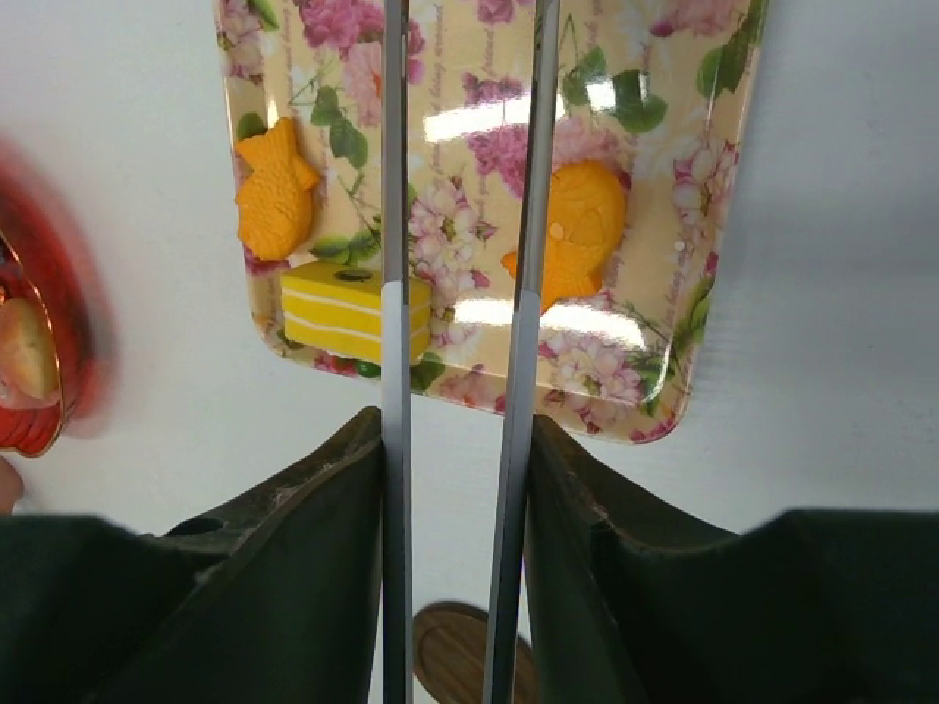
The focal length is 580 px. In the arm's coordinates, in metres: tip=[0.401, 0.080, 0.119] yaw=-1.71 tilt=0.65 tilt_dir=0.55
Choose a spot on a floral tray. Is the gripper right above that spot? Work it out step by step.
Floral tray: at (656, 72)
Spot straight below the gripper: (566, 310)
Offset right in the picture ≈ 0.025 m
Offset up in the picture ≈ 0.087 m
Picture right, in the arm's axes = (cos(yaw), sin(yaw)) = (cos(-1.71), sin(-1.71)) = (-0.139, -0.990)
Picture up, in the arm's axes = (-sin(yaw), cos(yaw)) = (0.990, -0.139)
Move = offset right * picture right + offset up * picture up = 0.025 * (-0.139, -0.990) + 0.087 * (0.990, -0.139) = (0.083, -0.037) m
New position = tip + move = (0.401, 0.080) + (0.083, -0.037) = (0.484, 0.043) m
Distance to move = sqrt(0.083^2 + (-0.037)^2) = 0.091 m
Lined up (within 0.02 m)? 0.091 >= 0.02, so no
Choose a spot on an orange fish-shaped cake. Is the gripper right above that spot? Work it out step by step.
Orange fish-shaped cake: at (275, 198)
Spot straight below the gripper: (566, 310)
Offset right in the picture ≈ -0.131 m
Offset up in the picture ≈ 0.038 m
Picture right, in the arm's axes = (cos(yaw), sin(yaw)) = (cos(-1.71), sin(-1.71)) = (-0.139, -0.990)
Picture up, in the arm's axes = (-sin(yaw), cos(yaw)) = (0.990, -0.139)
Move = offset right * picture right + offset up * picture up = -0.131 * (-0.139, -0.990) + 0.038 * (0.990, -0.139) = (0.056, 0.124) m
New position = tip + move = (0.401, 0.080) + (0.056, 0.124) = (0.457, 0.204) m
Distance to move = sqrt(0.056^2 + 0.124^2) = 0.136 m
Lined up (within 0.02 m)? 0.136 >= 0.02, so no
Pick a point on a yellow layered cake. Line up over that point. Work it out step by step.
Yellow layered cake: at (330, 301)
Spot straight below the gripper: (566, 310)
Offset right in the picture ≈ -0.097 m
Offset up in the picture ≈ -0.002 m
Picture right, in the arm's axes = (cos(yaw), sin(yaw)) = (cos(-1.71), sin(-1.71)) = (-0.139, -0.990)
Picture up, in the arm's axes = (-sin(yaw), cos(yaw)) = (0.990, -0.139)
Move = offset right * picture right + offset up * picture up = -0.097 * (-0.139, -0.990) + (-0.002) * (0.990, -0.139) = (0.012, 0.096) m
New position = tip + move = (0.401, 0.080) + (0.012, 0.096) = (0.413, 0.176) m
Distance to move = sqrt(0.012^2 + 0.096^2) = 0.097 m
Already lined up (within 0.02 m)? 0.097 >= 0.02, so no
